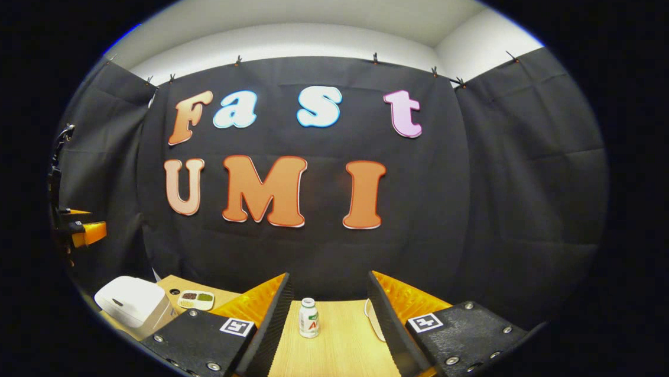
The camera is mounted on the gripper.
What's the camera's distance to the spot at x=380, y=55?
[1] 163.9 centimetres
[2] 82.3 centimetres
Answer:
2
Determine whether the spot at x=241, y=238 is located at a distance greater than 50 centimetres from the camera.
[1] No
[2] Yes
Answer:
2
So which is further, the spot at x=231, y=210 or the small bottle at x=308, y=317?
[1] the small bottle at x=308, y=317
[2] the spot at x=231, y=210
Answer:
2
Compute the depth of the spot at x=192, y=108 in camera coordinates.
[1] 67.5 centimetres
[2] 95.8 centimetres
Answer:
1
I want to know how far the spot at x=363, y=115 is from the camera.
[1] 15.4 centimetres
[2] 44.8 centimetres
[3] 76.5 centimetres
[4] 26.3 centimetres
Answer:
3
Work out how far the spot at x=431, y=158 is from the camera's viewpoint.
[1] 37.3 centimetres
[2] 116.2 centimetres
[3] 54.5 centimetres
[4] 79.6 centimetres
Answer:
4
